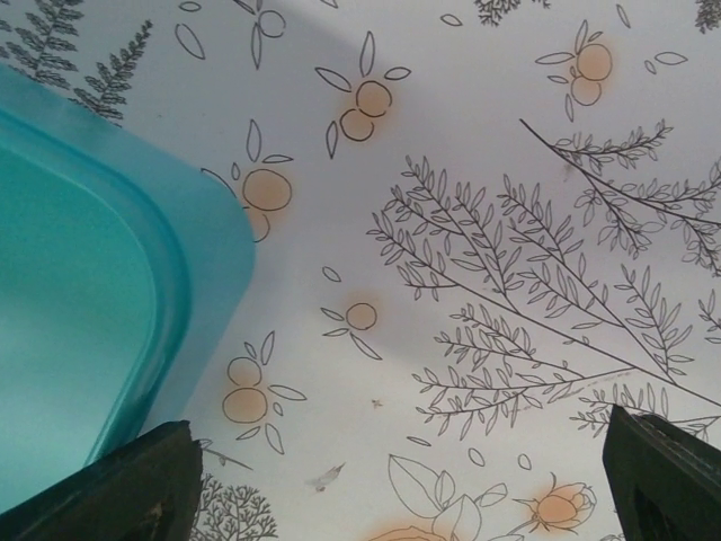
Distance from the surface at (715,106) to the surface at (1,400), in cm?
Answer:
around 21.6 centimeters
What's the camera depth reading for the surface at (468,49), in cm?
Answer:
around 12.6 centimeters
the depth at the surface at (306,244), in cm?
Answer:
around 13.5 centimeters
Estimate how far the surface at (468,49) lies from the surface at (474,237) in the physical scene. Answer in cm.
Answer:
around 5.0 centimeters
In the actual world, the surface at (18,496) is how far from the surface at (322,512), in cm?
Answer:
around 8.7 centimeters
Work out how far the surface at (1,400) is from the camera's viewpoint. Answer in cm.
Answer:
around 14.1 centimeters
